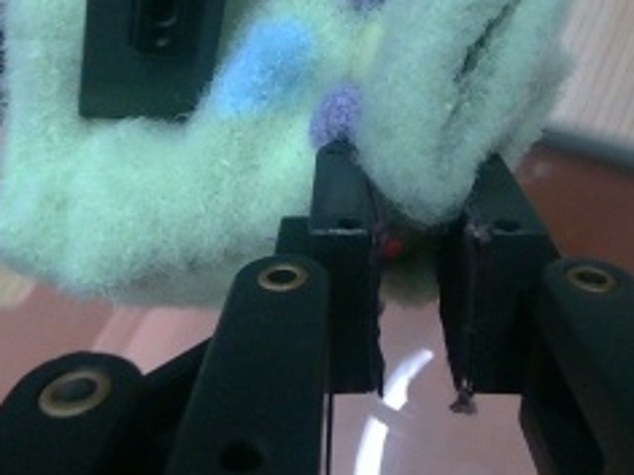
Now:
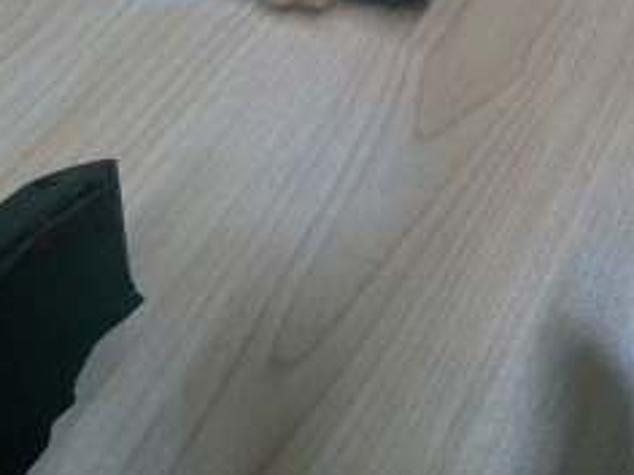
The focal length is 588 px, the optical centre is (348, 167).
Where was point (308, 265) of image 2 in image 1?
out of view
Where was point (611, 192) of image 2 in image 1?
out of view
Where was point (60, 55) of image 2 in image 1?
out of view
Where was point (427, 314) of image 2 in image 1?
out of view
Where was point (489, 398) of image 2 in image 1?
out of view
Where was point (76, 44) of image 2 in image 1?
out of view
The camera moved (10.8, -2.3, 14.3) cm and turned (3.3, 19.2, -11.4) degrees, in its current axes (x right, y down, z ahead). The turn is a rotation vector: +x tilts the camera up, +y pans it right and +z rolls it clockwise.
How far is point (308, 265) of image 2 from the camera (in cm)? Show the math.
Match in image 1: out of view, so can't triangulate
Depth by eye: about 12.0 cm
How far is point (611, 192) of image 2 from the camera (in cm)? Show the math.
Match in image 1: out of view, so can't triangulate
Depth by eye: about 12.6 cm
